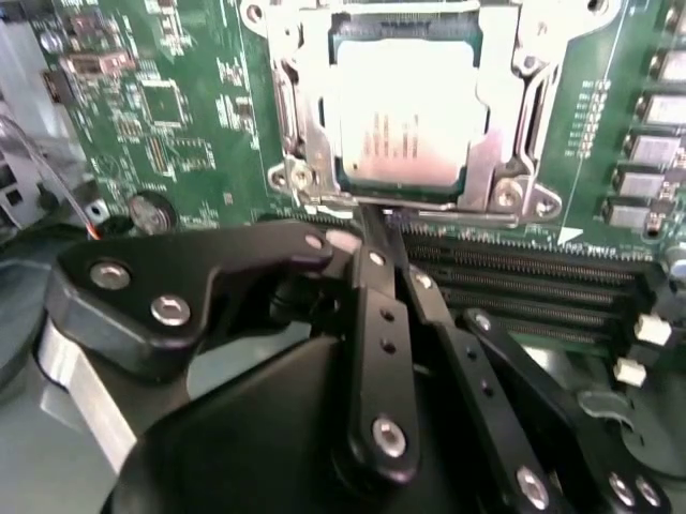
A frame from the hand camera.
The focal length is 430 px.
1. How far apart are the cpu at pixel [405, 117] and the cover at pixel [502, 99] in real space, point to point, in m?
0.027
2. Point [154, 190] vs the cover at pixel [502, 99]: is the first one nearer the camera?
nope
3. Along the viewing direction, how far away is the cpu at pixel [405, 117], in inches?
5.0
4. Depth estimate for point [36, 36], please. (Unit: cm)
16.1
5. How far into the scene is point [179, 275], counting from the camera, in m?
0.079
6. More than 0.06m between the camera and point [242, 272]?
yep
